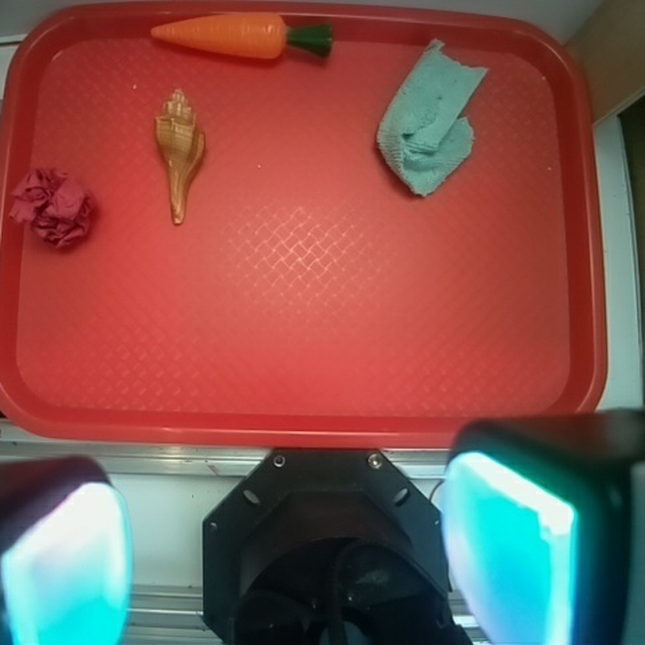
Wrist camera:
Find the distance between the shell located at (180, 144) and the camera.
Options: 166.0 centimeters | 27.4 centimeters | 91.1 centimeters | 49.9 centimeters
27.4 centimeters
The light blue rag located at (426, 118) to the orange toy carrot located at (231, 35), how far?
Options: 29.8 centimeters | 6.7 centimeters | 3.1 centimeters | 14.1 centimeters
14.1 centimeters
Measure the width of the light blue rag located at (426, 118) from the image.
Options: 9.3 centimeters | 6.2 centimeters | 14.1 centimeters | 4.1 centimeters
6.2 centimeters
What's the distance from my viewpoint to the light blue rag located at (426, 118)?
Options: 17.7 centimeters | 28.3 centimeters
28.3 centimeters
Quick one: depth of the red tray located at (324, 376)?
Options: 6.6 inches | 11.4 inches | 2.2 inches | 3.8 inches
11.4 inches
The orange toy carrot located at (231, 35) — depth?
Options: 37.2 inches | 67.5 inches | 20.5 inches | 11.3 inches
11.3 inches
